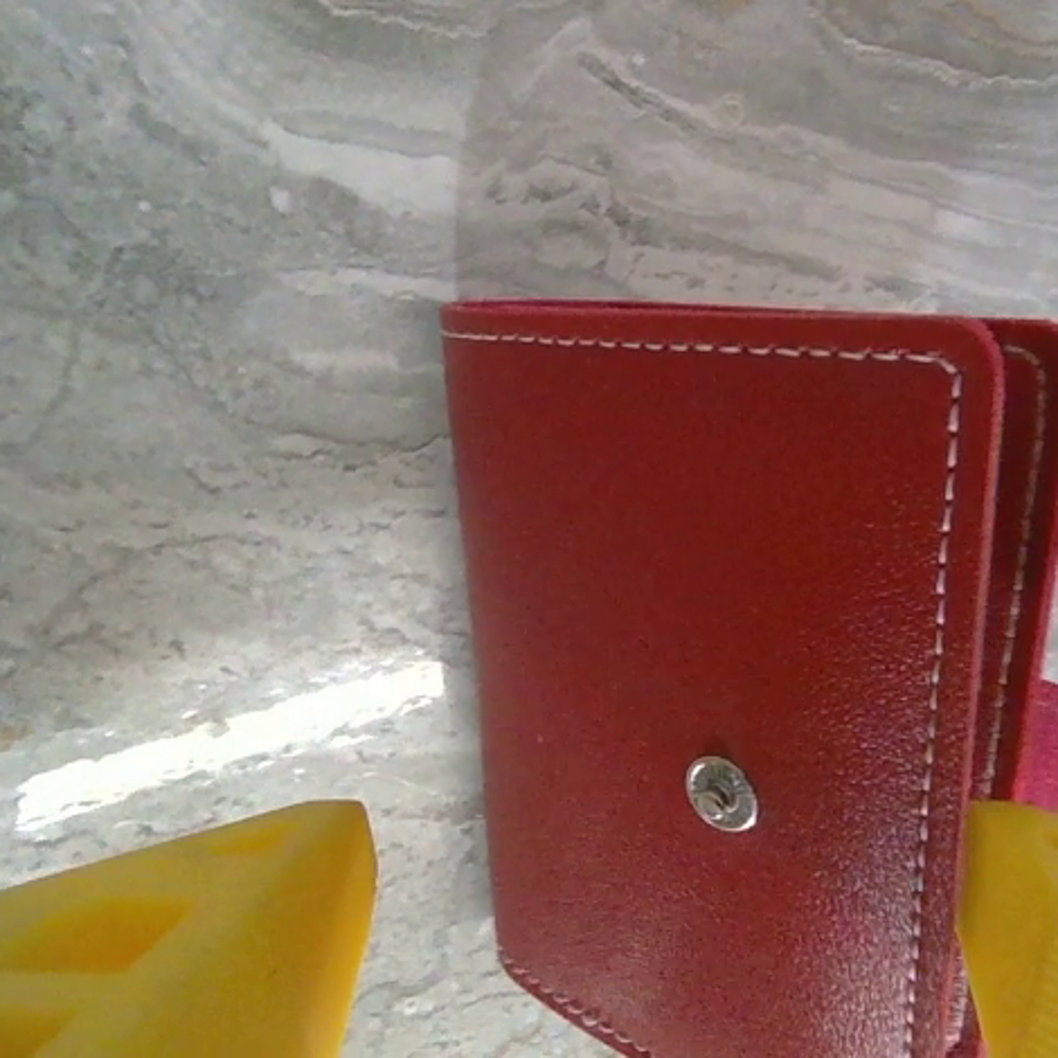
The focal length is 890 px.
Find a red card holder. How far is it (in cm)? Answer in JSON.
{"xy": [746, 557], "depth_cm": 9.4}
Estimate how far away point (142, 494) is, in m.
0.109
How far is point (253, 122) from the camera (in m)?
0.104
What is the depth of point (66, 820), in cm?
11.4
